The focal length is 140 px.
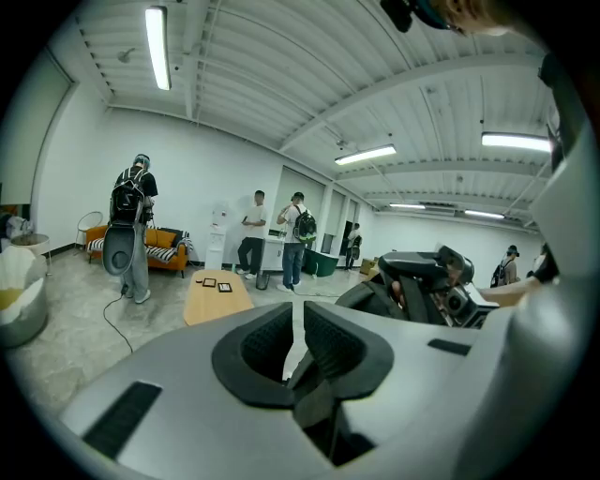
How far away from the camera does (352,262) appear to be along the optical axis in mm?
4489

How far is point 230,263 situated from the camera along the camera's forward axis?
8.651 ft

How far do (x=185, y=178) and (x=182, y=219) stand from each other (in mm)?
727

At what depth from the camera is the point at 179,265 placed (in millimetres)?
1627

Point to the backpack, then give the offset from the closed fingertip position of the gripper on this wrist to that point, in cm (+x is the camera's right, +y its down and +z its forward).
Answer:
(412, 282), offset (14.0, 0.7, 3.8)

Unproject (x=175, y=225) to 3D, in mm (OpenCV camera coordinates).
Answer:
(-2128, -176, 2000)

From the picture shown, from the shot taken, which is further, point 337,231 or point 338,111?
point 337,231

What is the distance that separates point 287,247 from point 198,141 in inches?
99.00

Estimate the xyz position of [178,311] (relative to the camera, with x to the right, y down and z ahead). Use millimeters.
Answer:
(-1218, 777, 1077)

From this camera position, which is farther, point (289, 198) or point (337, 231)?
point (337, 231)

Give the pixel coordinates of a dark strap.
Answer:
[318, 398]

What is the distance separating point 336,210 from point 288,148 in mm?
2367

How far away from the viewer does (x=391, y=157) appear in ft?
7.443

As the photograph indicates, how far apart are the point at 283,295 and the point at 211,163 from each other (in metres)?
2.628

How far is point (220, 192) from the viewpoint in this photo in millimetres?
2375

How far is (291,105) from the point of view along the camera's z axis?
1.592 m

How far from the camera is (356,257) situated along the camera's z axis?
438.0 cm

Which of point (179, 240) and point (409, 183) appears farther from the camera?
point (409, 183)

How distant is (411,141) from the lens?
1.624m
